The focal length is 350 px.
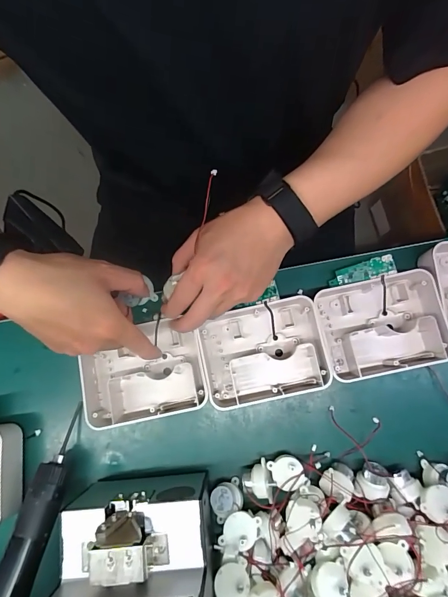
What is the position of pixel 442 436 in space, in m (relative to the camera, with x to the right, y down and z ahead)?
(0.233, 0.147, 0.378)

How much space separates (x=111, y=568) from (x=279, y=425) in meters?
0.204

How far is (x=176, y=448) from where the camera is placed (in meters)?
0.393

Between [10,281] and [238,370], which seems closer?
[10,281]

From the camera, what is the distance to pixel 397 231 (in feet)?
3.430

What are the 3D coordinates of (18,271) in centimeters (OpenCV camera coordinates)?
(-15.1, -2.0, 25.9)

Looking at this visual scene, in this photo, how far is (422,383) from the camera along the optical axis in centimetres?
39.4

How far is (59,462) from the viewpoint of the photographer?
367 mm

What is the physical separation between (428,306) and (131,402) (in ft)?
1.131

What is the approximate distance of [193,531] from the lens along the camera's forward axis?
11.95 inches

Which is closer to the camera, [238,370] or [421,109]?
[421,109]

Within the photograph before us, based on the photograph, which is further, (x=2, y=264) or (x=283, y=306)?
(x=283, y=306)

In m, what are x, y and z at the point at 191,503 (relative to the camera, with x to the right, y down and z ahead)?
(-0.029, 0.179, 0.308)

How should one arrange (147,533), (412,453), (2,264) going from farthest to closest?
(412,453), (147,533), (2,264)

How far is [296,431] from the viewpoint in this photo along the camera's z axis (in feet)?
1.298

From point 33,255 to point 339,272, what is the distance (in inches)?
12.12

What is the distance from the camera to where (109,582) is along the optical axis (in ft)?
0.910

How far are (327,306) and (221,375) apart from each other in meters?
0.146

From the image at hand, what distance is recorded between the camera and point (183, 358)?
0.396 meters

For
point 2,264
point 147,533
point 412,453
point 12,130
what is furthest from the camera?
point 12,130

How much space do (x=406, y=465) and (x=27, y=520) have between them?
38.2 centimetres

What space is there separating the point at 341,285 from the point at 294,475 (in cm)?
20.6

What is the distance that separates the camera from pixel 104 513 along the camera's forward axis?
0.311m
